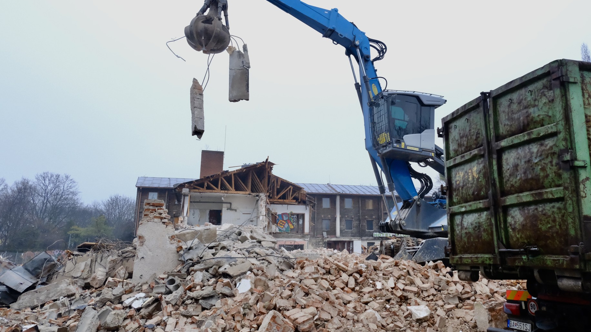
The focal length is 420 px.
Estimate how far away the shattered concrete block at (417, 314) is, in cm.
655.5
